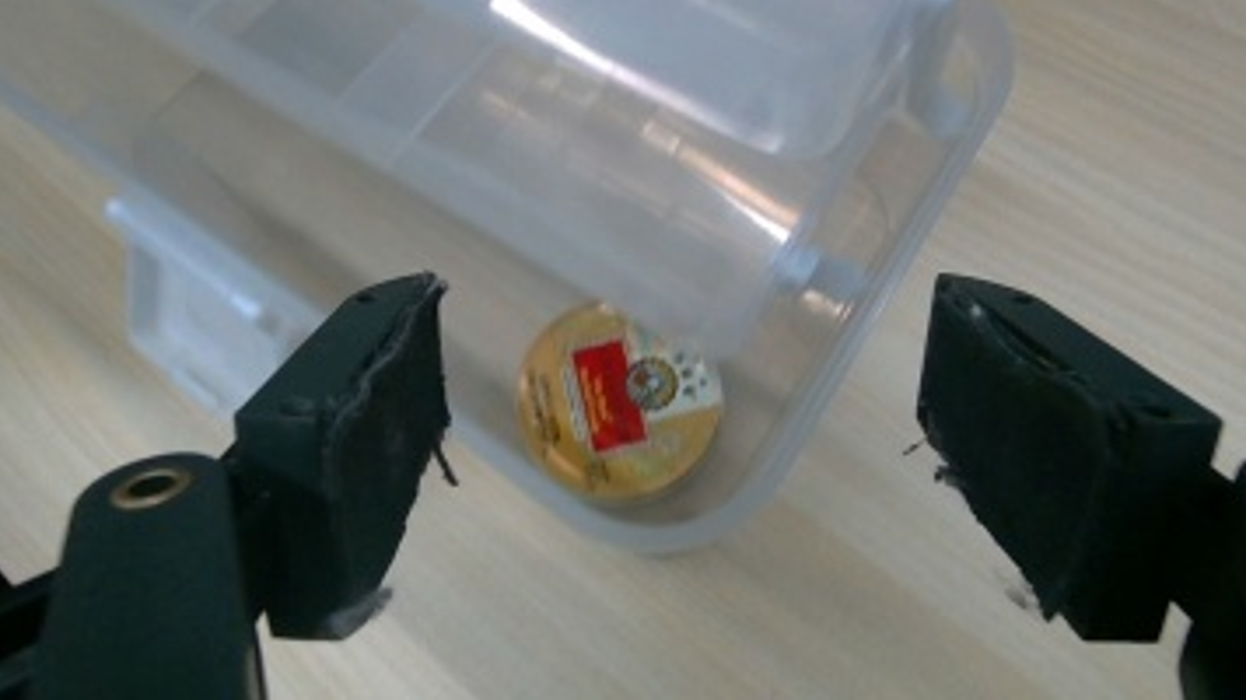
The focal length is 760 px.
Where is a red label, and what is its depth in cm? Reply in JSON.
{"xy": [600, 362], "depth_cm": 25.8}
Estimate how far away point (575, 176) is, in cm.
31.9
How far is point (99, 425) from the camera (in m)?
0.28
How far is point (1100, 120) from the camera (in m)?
0.32
